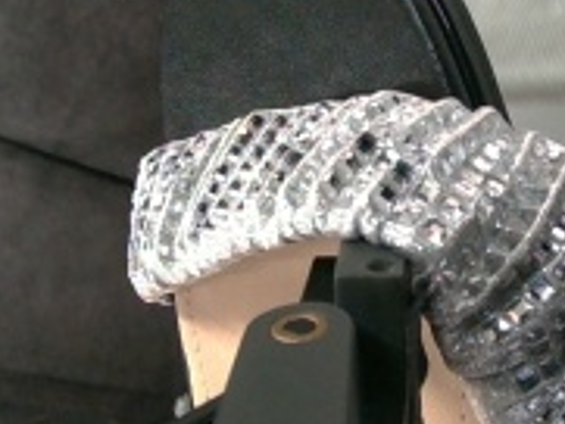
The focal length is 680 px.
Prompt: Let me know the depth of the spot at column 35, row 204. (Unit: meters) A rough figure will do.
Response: ~1.3 metres

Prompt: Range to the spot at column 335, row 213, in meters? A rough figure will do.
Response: ~0.1 metres

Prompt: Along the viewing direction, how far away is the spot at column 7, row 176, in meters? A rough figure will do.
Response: ~1.3 metres

